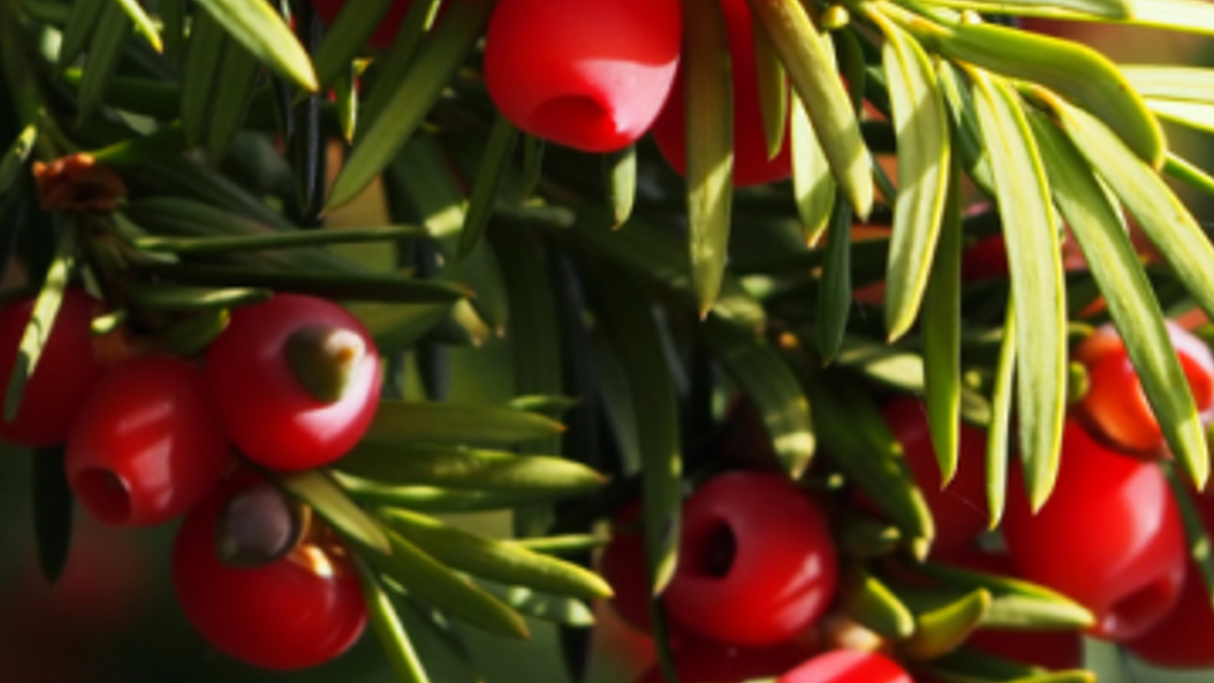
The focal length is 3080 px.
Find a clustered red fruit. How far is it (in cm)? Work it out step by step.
Position in the image: (204, 454)
Opposite edges: (15, 302), (363, 596)
Size in pixels = sqrt((363 - 15)^2 + (596 - 302)^2) = 456 px
Physical size: about 2.4 cm
Distance = focal length * physical size / size in pixels = 3080 * 2.4 / 456 = 16.2 cm
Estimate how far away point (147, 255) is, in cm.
16.5
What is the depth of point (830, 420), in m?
0.177
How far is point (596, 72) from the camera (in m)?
0.141
